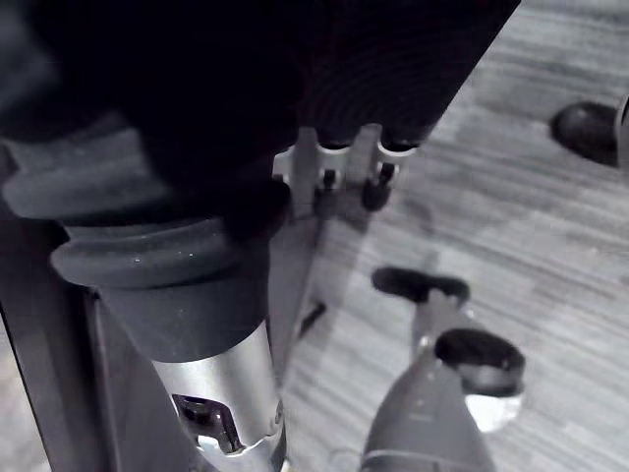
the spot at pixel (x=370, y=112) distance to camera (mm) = 99
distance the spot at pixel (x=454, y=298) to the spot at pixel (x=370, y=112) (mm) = 567
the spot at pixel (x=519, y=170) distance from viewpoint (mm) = 462
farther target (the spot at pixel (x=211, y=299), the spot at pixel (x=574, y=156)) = spot at pixel (x=574, y=156)
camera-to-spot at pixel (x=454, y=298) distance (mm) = 577
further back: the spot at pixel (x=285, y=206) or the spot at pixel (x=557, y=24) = spot at pixel (x=557, y=24)
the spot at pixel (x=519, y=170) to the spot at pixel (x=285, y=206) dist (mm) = 532
